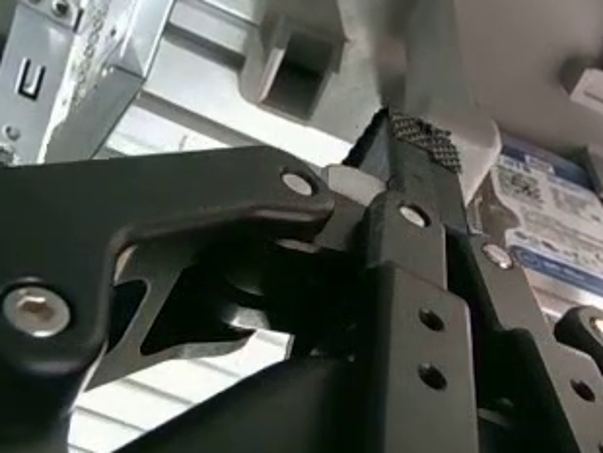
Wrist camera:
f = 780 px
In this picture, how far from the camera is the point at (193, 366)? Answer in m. 0.498
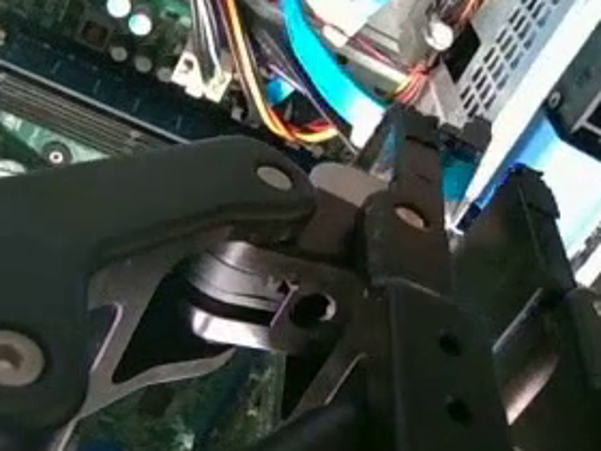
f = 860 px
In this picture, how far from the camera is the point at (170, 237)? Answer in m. 0.095
